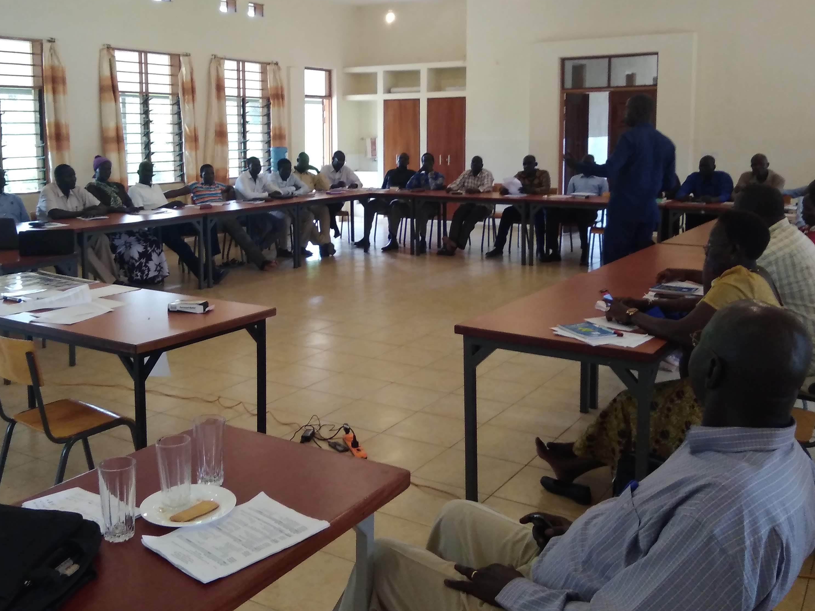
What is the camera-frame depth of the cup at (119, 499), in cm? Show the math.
Opposite edges: (116, 457), (116, 542)
Actual span across the view ≈ 15.4 cm
Apparent span = 542 - 457 = 85 px
Focal length ≈ 920 px
Distance = focal length * actual span / apparent span = 920 * 15.4 / 85 = 166.7 cm
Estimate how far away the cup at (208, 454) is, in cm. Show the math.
Opposite edges: (209, 415), (207, 484)
Actual span across the view ≈ 14.6 cm
Apparent span = sqrt((209 - 207)^2 + (484 - 415)^2) = 69 px
Distance = focal length * actual span / apparent span = 920 * 14.6 / 69 = 194.7 cm
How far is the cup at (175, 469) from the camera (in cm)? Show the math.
Opposite edges: (173, 434), (173, 513)
Actual span across the view ≈ 16.1 cm
Apparent span = 513 - 434 = 79 px
Distance = focal length * actual span / apparent span = 920 * 16.1 / 79 = 187.5 cm
